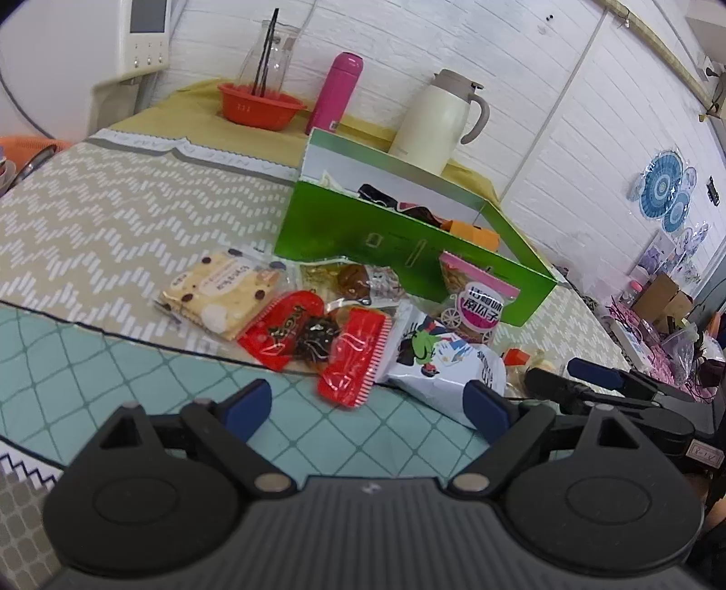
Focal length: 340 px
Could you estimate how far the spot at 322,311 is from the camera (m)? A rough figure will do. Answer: 0.22 m
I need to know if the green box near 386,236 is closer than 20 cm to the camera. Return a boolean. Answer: false
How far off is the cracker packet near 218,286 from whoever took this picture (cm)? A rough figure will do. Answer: 20 cm
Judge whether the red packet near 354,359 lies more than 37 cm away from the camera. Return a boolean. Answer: false
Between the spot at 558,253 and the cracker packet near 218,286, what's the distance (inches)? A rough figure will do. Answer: 46 in
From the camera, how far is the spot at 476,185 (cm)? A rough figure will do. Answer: 84 cm
